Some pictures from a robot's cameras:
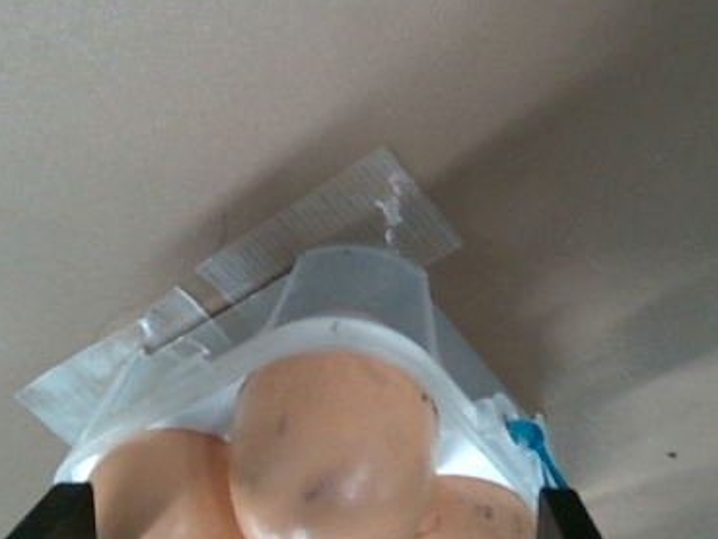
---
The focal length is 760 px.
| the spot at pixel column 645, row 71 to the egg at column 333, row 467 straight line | 96 millimetres |
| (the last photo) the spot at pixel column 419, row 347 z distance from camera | 151 millimetres |
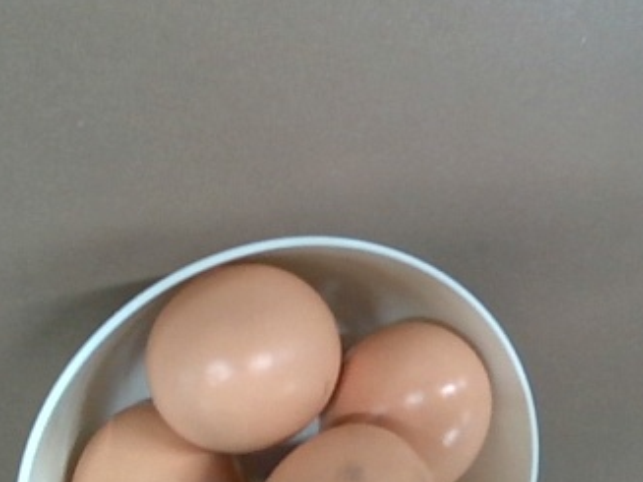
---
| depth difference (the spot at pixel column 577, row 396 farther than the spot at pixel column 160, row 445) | 68 millimetres |
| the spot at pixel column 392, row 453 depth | 154 millimetres |
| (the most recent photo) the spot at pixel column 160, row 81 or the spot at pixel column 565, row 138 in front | the spot at pixel column 160, row 81 |
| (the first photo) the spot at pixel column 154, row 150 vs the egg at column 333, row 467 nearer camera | the egg at column 333, row 467 |
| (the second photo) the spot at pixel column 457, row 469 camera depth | 179 millimetres |
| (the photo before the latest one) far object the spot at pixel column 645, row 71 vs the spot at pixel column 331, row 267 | the spot at pixel column 331, row 267 |
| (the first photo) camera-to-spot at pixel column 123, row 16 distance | 149 millimetres |
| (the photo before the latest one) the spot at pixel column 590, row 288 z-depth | 174 millimetres |
